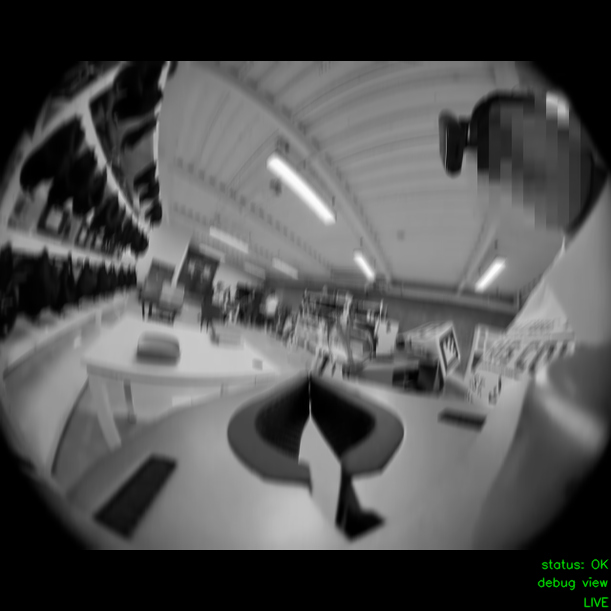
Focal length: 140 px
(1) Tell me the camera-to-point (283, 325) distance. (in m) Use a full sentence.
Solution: The camera sees point (283, 325) at a depth of 4.84 m.
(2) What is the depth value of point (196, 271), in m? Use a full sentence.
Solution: The camera sees point (196, 271) at a depth of 4.00 m.
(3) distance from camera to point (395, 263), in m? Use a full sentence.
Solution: Along the camera's viewing axis, point (395, 263) is 3.18 m out.
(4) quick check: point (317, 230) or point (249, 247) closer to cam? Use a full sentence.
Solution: Of point (317, 230) and point (249, 247), the shallower in depth is point (317, 230).
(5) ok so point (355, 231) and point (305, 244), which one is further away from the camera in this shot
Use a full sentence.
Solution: Of the pair point (355, 231) and point (305, 244), the one farther out is point (305, 244).
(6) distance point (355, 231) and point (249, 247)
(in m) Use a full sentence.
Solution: A straight line from point (355, 231) to point (249, 247) would be 3.13 m long.
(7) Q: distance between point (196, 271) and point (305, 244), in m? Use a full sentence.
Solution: The 3D distance between point (196, 271) and point (305, 244) comes to 3.65 m.
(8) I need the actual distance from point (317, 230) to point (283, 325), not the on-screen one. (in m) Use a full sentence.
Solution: distance from point (317, 230) to point (283, 325) is roughly 3.18 m
